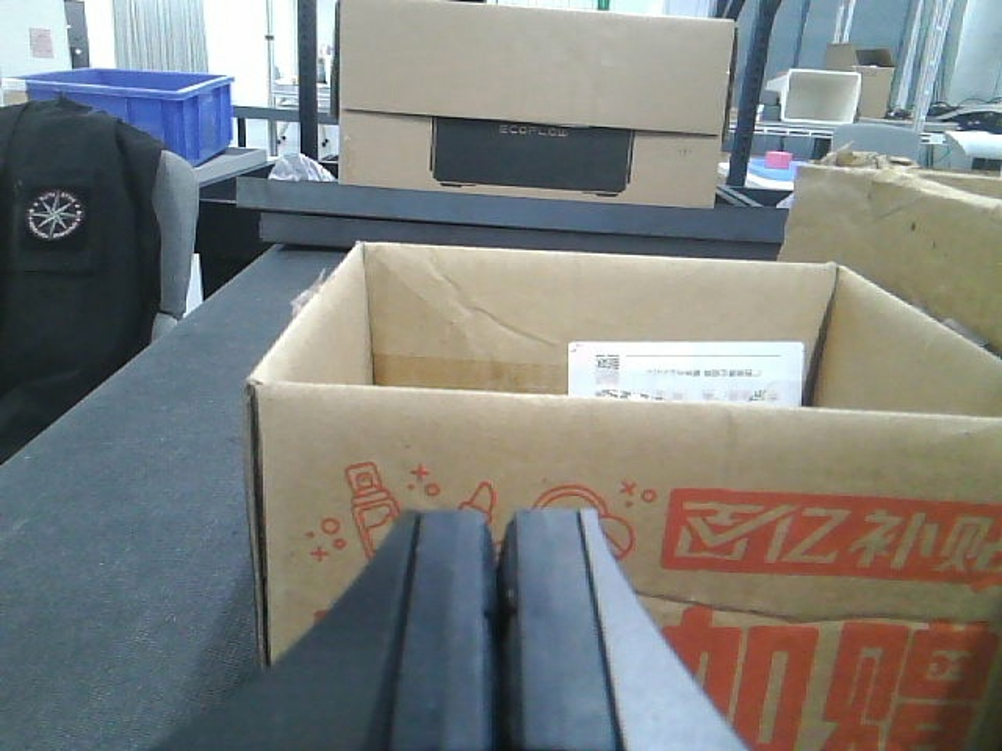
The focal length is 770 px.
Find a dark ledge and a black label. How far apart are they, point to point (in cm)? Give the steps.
Dark ledge: at (517, 219), depth ≈ 93.5 cm
Black label: at (533, 158), depth ≈ 94.0 cm
Gap in the image plane ≈ 7.7 cm
Depth gap = 94.0 − 93.5 = 0.5 cm
Distance = √(gap in the image plane² + depth gap²) = √(7.7² + 0.5²) = 7.7 cm
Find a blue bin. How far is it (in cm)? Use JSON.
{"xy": [133, 102], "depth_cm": 131.0}
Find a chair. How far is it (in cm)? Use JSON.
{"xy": [71, 252], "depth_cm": 98.9}
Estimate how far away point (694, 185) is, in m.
0.964
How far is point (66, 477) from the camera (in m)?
0.433
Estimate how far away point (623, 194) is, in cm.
96.2
